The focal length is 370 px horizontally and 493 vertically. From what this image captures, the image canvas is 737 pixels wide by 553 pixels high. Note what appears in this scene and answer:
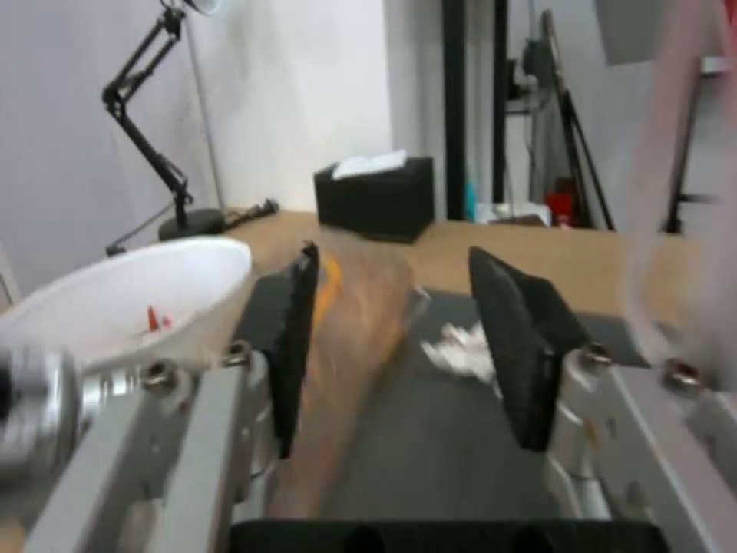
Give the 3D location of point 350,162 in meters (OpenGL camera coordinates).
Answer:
(-0.036, 0.155, -0.694)

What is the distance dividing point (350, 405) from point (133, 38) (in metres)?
0.96

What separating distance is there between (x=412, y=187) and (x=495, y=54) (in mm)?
774

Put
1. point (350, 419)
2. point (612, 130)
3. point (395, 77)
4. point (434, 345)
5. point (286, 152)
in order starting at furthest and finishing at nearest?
point (612, 130) → point (286, 152) → point (395, 77) → point (434, 345) → point (350, 419)

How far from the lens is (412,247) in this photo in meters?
0.64

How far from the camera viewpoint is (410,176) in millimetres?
619

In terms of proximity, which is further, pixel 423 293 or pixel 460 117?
pixel 460 117

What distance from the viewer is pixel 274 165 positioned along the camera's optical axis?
2.975 feet

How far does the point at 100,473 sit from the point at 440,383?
32.2 cm

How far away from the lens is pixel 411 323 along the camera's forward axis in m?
0.44

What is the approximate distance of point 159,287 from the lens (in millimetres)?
463

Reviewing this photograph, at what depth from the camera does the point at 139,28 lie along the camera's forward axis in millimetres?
896

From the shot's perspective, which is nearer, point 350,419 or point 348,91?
point 350,419

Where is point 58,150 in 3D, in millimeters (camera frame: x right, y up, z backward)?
(-779, 230, -928)

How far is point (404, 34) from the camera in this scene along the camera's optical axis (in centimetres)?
75.6

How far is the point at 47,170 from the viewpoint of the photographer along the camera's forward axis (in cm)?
91.2

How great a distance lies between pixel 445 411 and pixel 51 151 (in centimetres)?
108.3

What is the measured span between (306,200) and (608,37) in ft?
4.77

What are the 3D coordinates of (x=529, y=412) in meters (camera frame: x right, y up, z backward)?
(0.039, -0.026, -0.092)

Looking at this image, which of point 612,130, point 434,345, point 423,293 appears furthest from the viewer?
point 612,130

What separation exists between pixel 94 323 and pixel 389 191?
431 millimetres

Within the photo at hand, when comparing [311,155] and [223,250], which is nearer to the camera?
[223,250]

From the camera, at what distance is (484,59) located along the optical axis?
116.8cm
